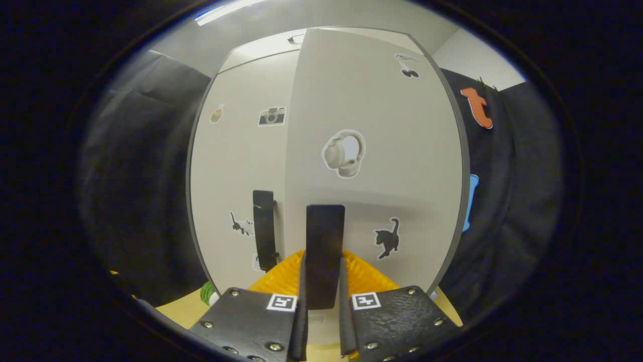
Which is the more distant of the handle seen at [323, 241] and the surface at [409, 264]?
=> surface at [409, 264]
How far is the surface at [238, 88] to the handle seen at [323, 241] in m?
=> 0.346
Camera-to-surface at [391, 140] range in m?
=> 0.162
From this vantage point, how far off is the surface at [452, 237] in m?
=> 0.185
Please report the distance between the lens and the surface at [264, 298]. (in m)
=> 0.058
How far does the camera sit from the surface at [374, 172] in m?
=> 0.162
